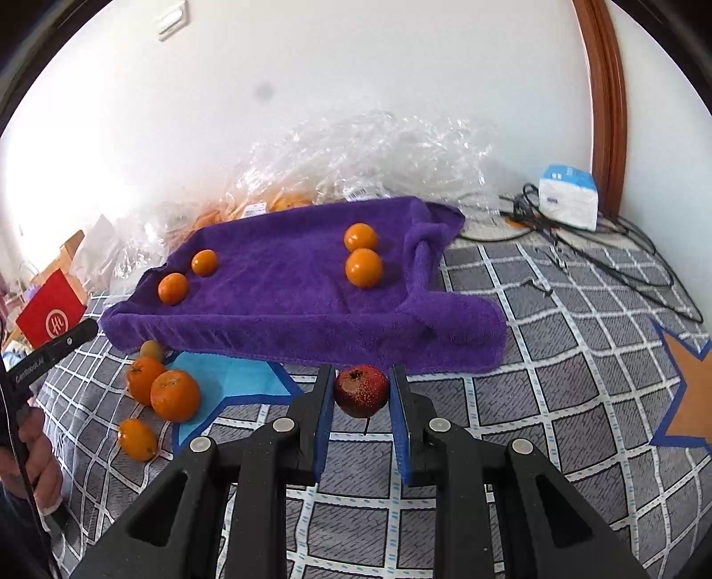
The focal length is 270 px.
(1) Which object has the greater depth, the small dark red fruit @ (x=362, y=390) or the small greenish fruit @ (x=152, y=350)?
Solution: The small greenish fruit.
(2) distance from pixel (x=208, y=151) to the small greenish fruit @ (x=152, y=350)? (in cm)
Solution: Around 43.7 cm.
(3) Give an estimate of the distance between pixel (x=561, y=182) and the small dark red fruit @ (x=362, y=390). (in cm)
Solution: Around 35.4 cm.
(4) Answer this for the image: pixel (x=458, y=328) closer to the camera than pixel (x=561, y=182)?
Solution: Yes.
